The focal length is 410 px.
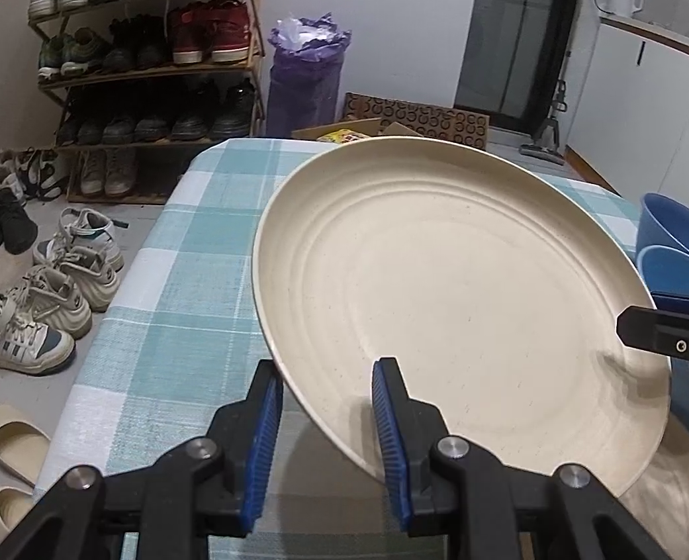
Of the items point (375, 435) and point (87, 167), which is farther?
point (87, 167)

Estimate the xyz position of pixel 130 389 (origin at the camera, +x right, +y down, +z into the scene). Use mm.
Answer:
(-130, 69, 219)

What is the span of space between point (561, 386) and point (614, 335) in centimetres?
4.9

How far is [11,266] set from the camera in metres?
0.843

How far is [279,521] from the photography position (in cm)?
17.6

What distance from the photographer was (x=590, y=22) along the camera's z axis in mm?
1483

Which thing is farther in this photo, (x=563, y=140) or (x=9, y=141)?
(x=563, y=140)

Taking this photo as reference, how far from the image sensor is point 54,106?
1.130 meters

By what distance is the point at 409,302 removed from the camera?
16.6cm

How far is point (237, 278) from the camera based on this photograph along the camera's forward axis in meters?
0.309

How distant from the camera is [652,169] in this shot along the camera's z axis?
1.300m

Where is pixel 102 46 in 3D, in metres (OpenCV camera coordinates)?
(-0.667, -0.644, 0.840)

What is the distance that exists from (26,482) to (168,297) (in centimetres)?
57.0

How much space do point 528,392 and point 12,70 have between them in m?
1.792

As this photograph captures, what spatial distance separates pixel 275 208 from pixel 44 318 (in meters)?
0.803

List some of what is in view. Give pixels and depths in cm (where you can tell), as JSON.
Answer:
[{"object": "wooden shoe rack", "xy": [146, 4]}, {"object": "bench", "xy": [174, 290], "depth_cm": 28.9}]

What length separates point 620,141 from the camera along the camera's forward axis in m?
1.493

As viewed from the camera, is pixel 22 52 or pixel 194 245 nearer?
pixel 194 245
